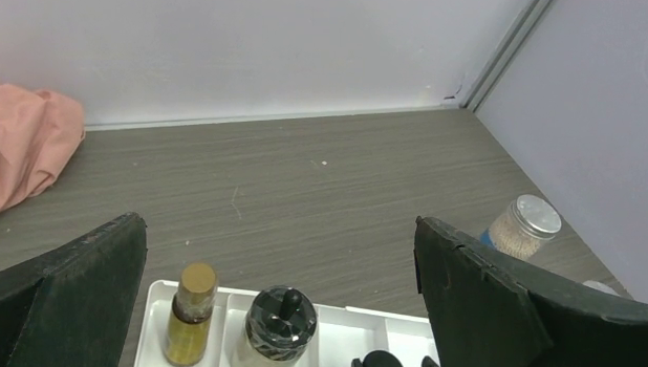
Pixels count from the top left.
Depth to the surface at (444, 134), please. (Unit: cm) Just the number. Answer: 87.6
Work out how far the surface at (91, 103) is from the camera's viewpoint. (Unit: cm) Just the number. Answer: 61.8
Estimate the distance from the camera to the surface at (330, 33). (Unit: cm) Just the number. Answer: 70.2
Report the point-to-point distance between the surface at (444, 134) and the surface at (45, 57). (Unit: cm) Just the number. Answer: 67.2
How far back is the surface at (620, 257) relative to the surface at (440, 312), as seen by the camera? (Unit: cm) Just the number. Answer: 63.7
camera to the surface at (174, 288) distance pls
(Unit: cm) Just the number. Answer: 47.6
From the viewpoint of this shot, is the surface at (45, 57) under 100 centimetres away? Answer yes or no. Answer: Yes
